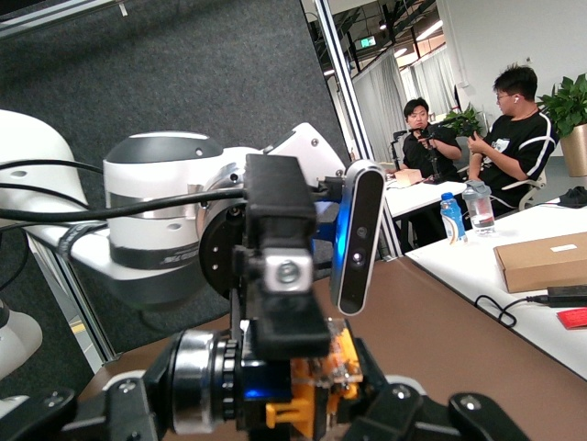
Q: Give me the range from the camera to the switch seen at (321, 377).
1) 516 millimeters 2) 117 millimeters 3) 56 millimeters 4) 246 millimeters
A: 2
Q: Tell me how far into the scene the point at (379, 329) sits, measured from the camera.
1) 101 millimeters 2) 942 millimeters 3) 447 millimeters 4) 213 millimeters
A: 2
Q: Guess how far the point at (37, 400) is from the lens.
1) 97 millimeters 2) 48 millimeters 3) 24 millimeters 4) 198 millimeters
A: 1
